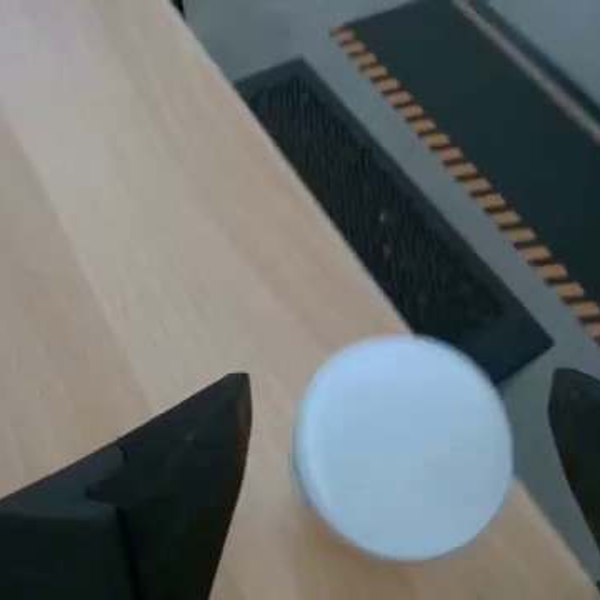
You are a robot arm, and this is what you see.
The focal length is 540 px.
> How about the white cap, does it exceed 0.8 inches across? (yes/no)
Yes.
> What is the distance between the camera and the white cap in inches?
The white cap has a depth from the camera of 4.1 inches.
